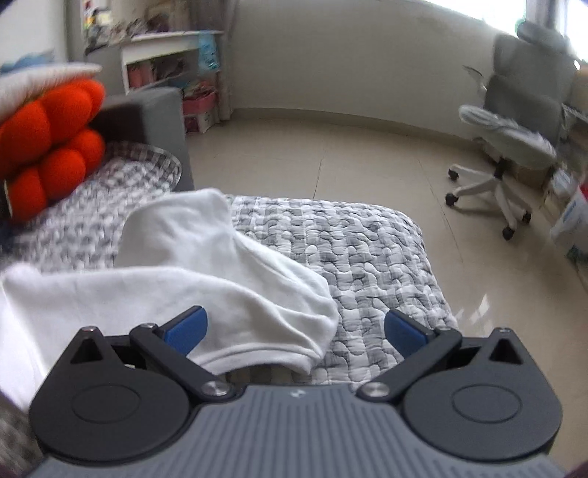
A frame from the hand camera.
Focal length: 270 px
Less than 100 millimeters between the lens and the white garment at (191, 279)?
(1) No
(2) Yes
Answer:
1
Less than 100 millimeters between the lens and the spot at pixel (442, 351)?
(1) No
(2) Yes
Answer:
2
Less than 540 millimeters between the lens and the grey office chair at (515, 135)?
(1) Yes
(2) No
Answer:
2
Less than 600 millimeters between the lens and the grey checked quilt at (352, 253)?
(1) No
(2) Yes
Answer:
2
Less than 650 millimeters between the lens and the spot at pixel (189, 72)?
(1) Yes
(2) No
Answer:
2
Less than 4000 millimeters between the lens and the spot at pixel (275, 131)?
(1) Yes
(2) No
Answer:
1
